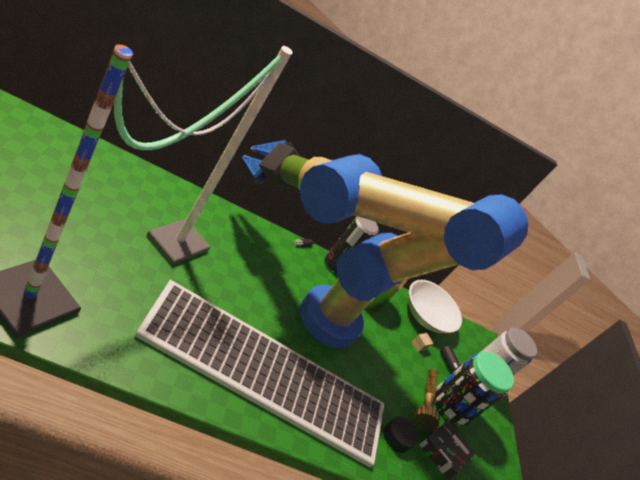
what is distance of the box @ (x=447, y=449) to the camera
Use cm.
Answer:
113 centimeters.
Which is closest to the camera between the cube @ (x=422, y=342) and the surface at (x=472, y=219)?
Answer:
The surface at (x=472, y=219).
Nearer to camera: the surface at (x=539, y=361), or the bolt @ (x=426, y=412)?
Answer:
The bolt @ (x=426, y=412).
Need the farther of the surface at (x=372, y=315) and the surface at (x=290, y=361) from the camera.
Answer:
The surface at (x=372, y=315).
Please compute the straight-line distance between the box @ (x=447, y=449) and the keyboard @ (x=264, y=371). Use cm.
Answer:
36 centimeters.
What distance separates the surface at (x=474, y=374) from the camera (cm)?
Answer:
117 centimeters.
